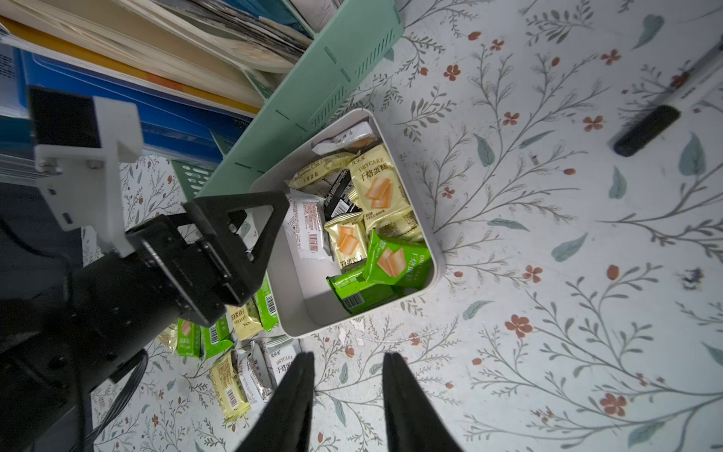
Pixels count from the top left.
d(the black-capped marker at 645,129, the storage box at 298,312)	0.368 m
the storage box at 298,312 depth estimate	0.320 m
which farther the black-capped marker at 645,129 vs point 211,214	the black-capped marker at 645,129
